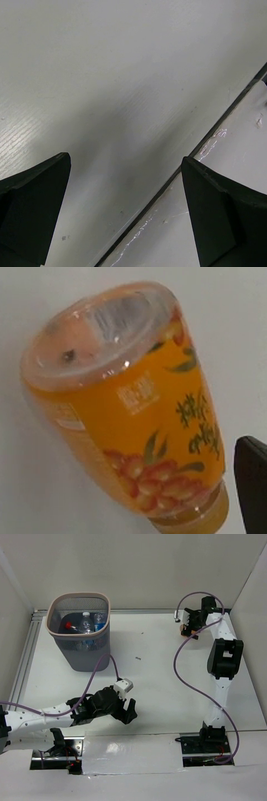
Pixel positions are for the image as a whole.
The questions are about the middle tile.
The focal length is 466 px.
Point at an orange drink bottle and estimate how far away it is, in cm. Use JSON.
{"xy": [124, 406], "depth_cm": 14.8}
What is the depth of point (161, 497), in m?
0.175
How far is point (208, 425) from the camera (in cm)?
17.3
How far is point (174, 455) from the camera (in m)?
0.164
